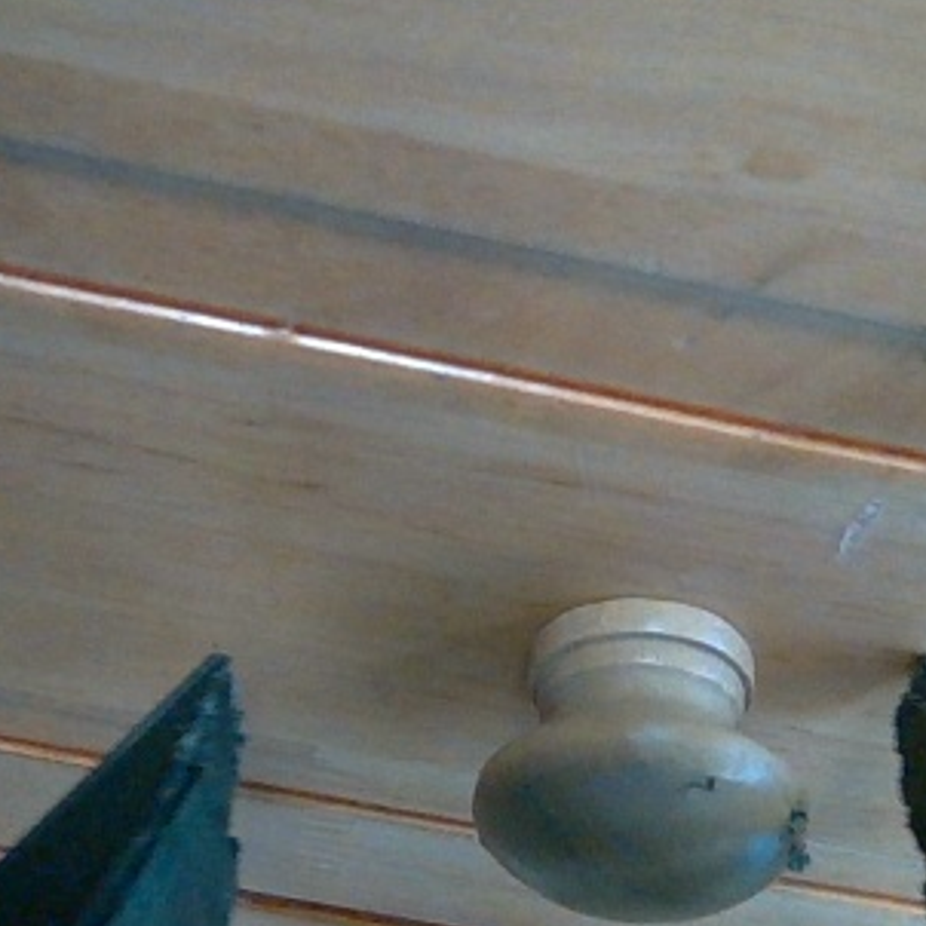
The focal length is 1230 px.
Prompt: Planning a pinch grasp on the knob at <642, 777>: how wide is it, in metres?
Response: 0.022 m

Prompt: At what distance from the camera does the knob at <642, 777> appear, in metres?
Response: 0.087 m

